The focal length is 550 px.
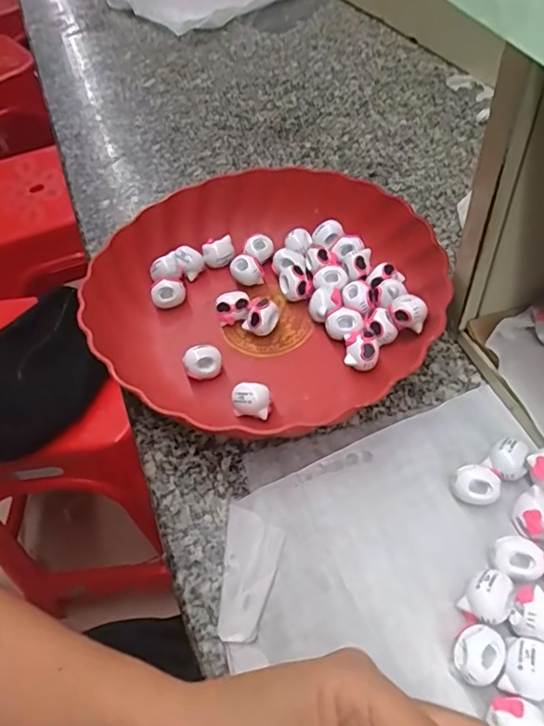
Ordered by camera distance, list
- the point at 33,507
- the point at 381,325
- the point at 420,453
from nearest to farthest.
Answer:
the point at 420,453
the point at 381,325
the point at 33,507

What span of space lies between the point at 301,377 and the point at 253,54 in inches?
24.82

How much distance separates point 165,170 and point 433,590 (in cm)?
48.6

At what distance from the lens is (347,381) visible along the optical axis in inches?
14.80

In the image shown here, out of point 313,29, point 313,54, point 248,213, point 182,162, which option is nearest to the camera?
point 248,213

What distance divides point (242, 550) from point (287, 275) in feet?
0.684

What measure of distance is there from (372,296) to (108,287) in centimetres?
19.8

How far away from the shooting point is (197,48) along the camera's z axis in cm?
84.9

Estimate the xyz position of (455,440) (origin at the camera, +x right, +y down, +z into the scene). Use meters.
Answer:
(0.111, 0.047, 0.333)

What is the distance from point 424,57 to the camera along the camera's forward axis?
735 millimetres

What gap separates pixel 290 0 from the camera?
96.3 cm

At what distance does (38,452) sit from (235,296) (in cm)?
40.4

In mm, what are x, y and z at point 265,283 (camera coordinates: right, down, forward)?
(-6, -64, 444)

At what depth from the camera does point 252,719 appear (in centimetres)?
18.0

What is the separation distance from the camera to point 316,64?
0.754m

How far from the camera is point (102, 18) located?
1.060 metres

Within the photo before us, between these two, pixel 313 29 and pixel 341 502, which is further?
pixel 313 29

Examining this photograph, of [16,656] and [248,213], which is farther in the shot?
[248,213]

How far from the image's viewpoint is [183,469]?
13.56 inches

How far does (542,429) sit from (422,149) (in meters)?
0.361

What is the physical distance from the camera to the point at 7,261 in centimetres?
104.5

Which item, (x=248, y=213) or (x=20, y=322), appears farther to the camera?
(x=20, y=322)

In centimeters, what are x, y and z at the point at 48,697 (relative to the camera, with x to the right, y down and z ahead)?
(-9.0, 13.5, 22.3)
